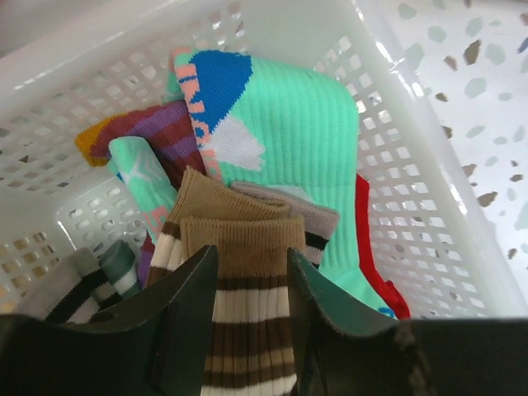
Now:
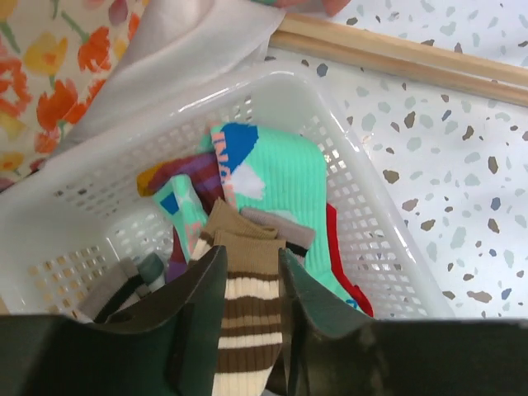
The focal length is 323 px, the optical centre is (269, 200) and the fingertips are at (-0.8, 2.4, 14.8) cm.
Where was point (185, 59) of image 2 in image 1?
out of view
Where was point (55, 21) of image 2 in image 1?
out of view
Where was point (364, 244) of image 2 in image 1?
[407, 231]
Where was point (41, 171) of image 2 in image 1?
out of view
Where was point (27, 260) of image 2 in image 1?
out of view
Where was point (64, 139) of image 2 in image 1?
out of view
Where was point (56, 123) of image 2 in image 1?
out of view
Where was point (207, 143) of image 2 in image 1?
[175, 84]
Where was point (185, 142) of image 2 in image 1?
[143, 83]
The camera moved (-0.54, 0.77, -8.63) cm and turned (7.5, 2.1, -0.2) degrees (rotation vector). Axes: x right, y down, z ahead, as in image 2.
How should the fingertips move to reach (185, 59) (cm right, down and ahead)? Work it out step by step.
Same point in image 1: out of view, so can't triangulate
Depth by eye ≈ 27.8 cm
Right of the camera = (x - centre x) * depth / focal length = (185 - 269) * 27.8 / 323 = -7.2 cm
Down from the camera = (y - centre y) * depth / focal length = (59 - 200) * 27.8 / 323 = -12.1 cm
Offset = (right, down, depth) - fingertips = (-7.2, -12.1, 27.8) - (-0.8, 2.4, 14.8) = (-6.4, -14.5, 13.0) cm
Between the fingers? no
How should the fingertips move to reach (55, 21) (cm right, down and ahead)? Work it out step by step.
Same point in image 1: out of view, so can't triangulate
Depth by eye ≈ 17.7 cm
Right of the camera ≈ -11.9 cm
Down from the camera ≈ -10.0 cm
Offset = (right, down, depth) - fingertips = (-11.9, -10.0, 17.7) - (-0.8, 2.4, 14.8) = (-11.1, -12.4, 2.9) cm
Between the fingers? no
